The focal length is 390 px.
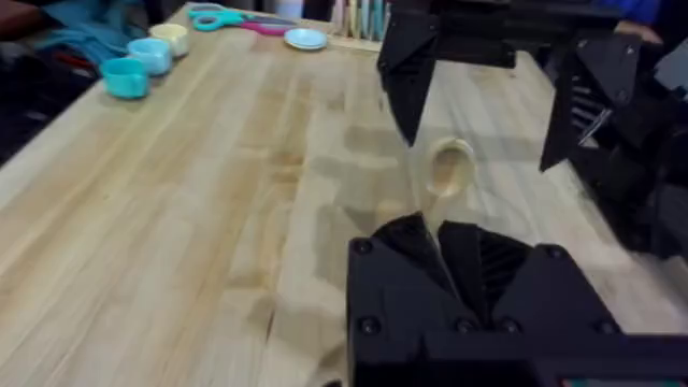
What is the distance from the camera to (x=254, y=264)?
36.8cm

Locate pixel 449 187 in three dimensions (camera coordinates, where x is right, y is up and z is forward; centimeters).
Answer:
(5.7, 0.5, 20.3)

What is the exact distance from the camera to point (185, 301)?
1.085ft

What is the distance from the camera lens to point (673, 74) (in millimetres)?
411

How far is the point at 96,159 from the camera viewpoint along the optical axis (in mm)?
448

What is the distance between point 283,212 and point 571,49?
294 millimetres

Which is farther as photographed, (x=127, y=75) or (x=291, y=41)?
(x=291, y=41)

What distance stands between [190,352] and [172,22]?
0.678 meters

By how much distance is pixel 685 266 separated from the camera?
0.439 meters

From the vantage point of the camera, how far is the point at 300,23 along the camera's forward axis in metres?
0.823

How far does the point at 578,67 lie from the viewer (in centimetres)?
27.7

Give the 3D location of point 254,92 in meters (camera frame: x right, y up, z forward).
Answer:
(-0.133, 0.161, 0.603)

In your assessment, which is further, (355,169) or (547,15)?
(355,169)

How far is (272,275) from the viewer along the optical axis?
0.361m

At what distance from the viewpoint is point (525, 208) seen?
47.9 centimetres

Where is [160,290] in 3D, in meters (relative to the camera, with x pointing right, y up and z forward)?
(-0.154, -0.080, 0.336)

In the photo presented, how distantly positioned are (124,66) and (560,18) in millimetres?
530

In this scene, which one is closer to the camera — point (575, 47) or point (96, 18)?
point (575, 47)

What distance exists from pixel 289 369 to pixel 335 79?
49.9cm

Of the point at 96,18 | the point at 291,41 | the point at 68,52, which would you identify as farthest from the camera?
the point at 96,18

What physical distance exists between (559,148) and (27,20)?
4.030 feet

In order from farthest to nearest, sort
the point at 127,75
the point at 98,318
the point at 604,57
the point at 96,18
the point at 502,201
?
the point at 96,18 → the point at 127,75 → the point at 502,201 → the point at 98,318 → the point at 604,57

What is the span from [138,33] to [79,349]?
6.878 ft
